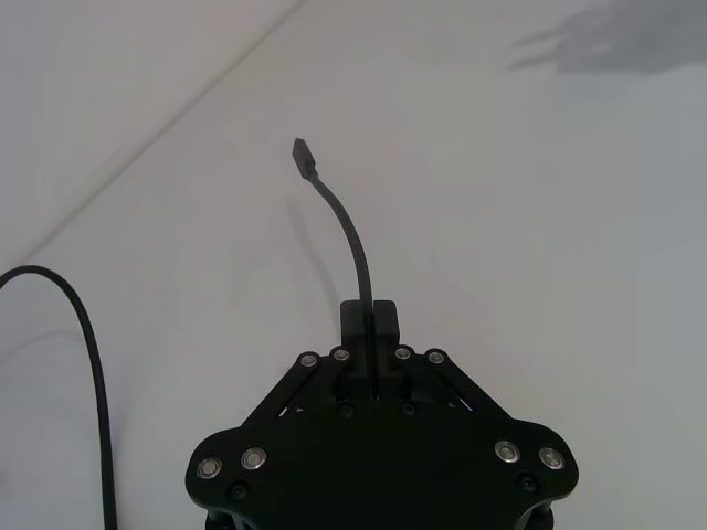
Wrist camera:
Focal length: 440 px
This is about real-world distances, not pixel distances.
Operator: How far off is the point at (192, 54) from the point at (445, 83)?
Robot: roughly 31 cm
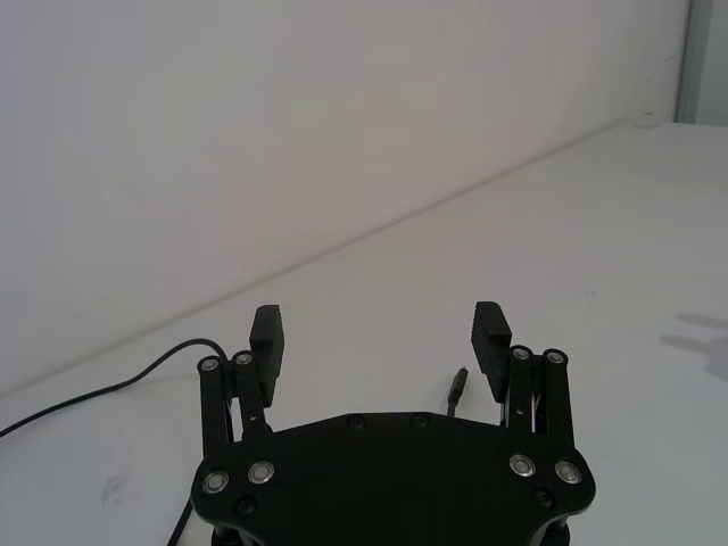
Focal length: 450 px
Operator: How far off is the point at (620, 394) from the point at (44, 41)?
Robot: roughly 49 cm
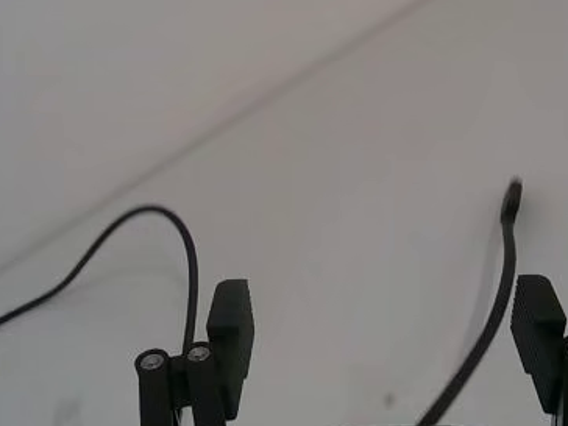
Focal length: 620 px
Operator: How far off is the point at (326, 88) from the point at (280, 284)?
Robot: roughly 22 cm
